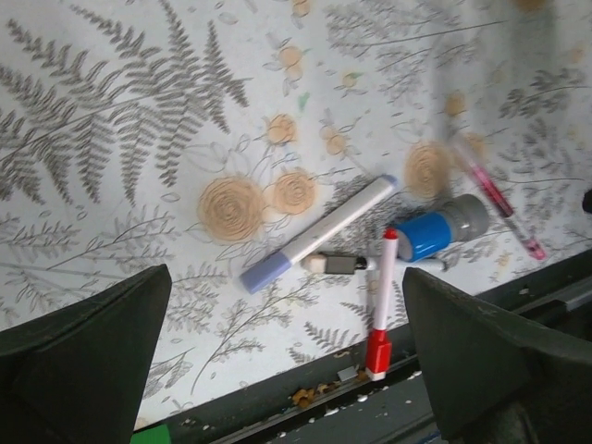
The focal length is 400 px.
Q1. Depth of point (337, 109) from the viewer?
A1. Approximately 25.6 centimetres

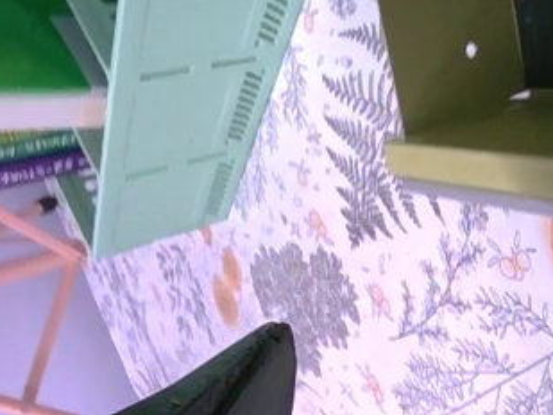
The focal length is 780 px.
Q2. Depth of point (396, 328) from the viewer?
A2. Approximately 39.0 centimetres

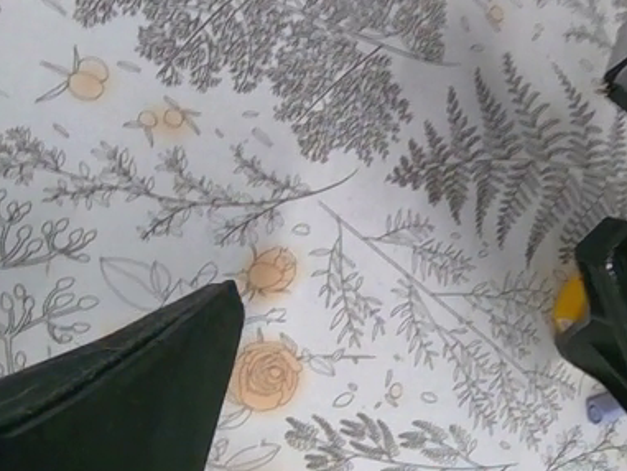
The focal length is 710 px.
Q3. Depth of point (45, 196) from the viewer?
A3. Approximately 25.7 centimetres

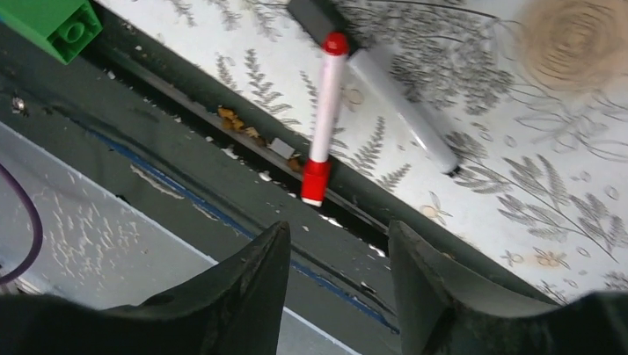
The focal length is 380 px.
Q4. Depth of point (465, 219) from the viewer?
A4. Approximately 19.2 centimetres

